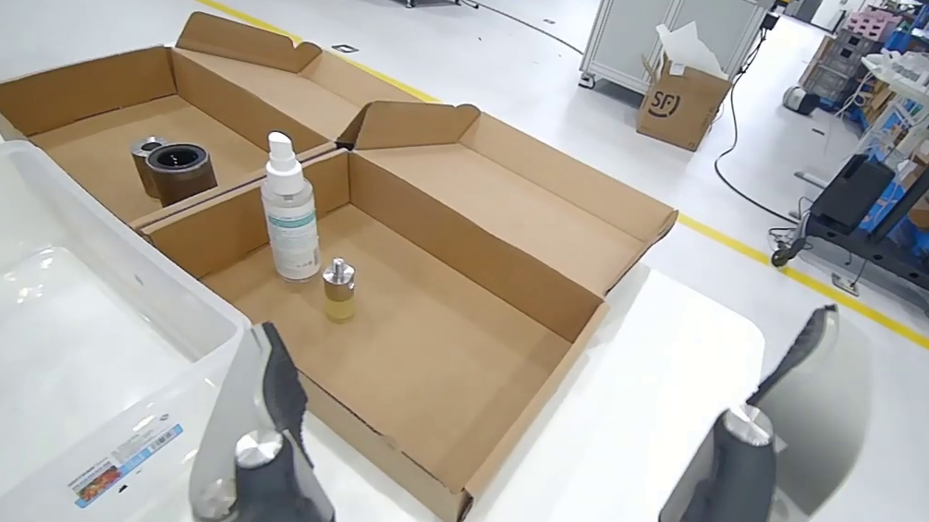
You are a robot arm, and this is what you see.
**The white spray bottle width in m?**
~0.039 m

**What's the z-distance of the white spray bottle from the camera in m?**
~0.358 m

